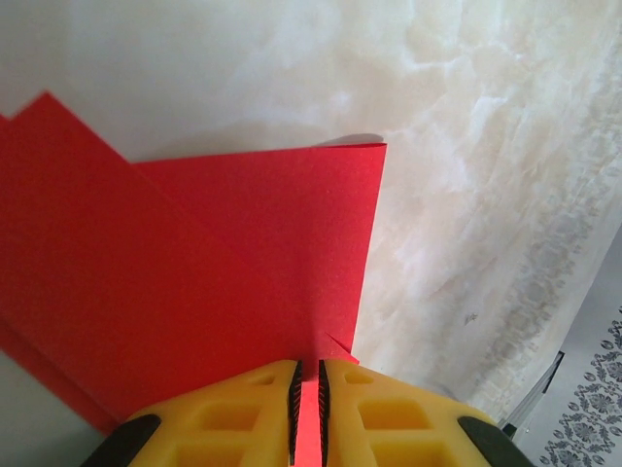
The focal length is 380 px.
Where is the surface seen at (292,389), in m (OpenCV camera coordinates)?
(-0.003, 0.032, 0.081)

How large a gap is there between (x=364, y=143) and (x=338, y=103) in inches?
0.49

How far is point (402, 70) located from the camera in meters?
0.080

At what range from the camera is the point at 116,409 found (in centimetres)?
6.2

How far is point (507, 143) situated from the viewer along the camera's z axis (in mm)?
132

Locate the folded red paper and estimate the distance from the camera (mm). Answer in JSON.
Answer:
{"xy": [194, 271], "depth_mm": 63}

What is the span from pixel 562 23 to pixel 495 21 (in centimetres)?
4.9

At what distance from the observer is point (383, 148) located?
0.083 metres

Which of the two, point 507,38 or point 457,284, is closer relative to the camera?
point 507,38

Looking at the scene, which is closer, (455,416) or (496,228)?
(455,416)

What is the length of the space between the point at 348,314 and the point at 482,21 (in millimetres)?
80

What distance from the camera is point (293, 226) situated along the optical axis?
0.073m

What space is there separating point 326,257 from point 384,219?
2.2 centimetres

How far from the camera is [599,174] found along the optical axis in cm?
26.3

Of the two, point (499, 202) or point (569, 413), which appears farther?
point (569, 413)

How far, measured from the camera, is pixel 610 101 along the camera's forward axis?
0.207 metres

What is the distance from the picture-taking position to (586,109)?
18.2 centimetres

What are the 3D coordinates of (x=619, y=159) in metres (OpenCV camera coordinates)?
(0.244, -0.060, 0.293)
